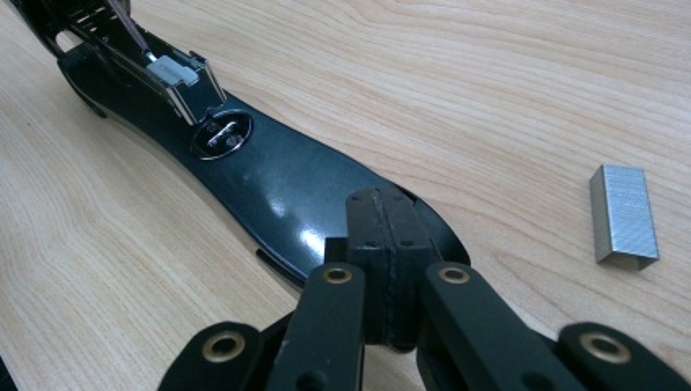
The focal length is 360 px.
am i right that point column 67, row 258 is further from camera than point column 228, row 38
Yes or no?
No
am i right that point column 238, row 180 is further from camera than point column 646, row 342
Yes or no?
Yes
How far from point column 657, row 178 is point column 25, row 367? Reply in plain English.
Roughly 9.3 inches in a straight line.
Give me the range from the camera to point column 312, row 163. Reply in plain English.
That's 5.4 inches.
Let me know the depth of point column 25, row 367. Reply in plain English.
Somewhere near 4.8 inches.
